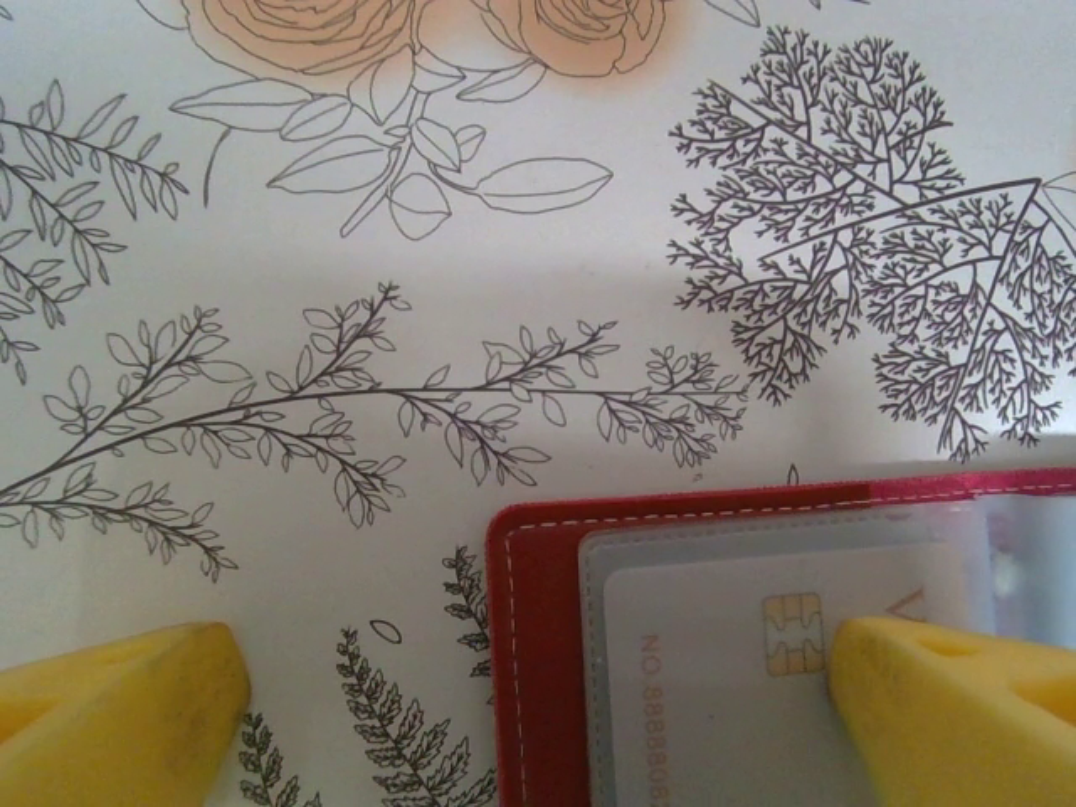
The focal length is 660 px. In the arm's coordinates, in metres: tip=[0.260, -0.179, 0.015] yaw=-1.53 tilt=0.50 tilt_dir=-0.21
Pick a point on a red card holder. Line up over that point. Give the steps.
Red card holder: at (532, 542)
Where the gripper would land: (555, 642)
Gap right in the image ≈ -0.002 m
Gap up in the image ≈ 0.014 m
Image right, in the arm's axes = (cos(yaw), sin(yaw)) = (cos(-1.53), sin(-1.53)) = (0.041, -0.999)
Image up, in the arm's axes = (-sin(yaw), cos(yaw)) = (0.999, 0.041)
Move = gap right × image right + gap up × image up = -0.002 × (0.041, -0.999) + 0.014 × (0.999, 0.041) = (0.014, 0.003) m
Target = tip + move = (0.260, -0.179) + (0.014, 0.003) = (0.274, -0.176) m
Distance to move = √(0.014² + 0.003²) = 0.014 m
Lined up before the move (within 0.02 m)? 0.014 < 0.02, so yes
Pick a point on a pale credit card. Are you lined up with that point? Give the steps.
Pale credit card: at (718, 646)
Where the gripper would land: (555, 642)
Gap right in the image ≈ 0.023 m
Gap up in the image ≈ -0.001 m
Image right, in the arm's axes = (cos(yaw), sin(yaw)) = (cos(-1.53), sin(-1.53)) = (0.041, -0.999)
Image up, in the arm's axes = (-sin(yaw), cos(yaw)) = (0.999, 0.041)
Move = gap right × image right + gap up × image up = 0.023 × (0.041, -0.999) + (-0.001) × (0.999, 0.041) = (0.000, -0.023) m
Target = tip + move = (0.260, -0.179) + (0.000, -0.023) = (0.260, -0.202) m
Distance to move = √(0.000² + (-0.023)²) = 0.023 m
Lined up (within 0.02 m)? 0.023 ≥ 0.02, so no
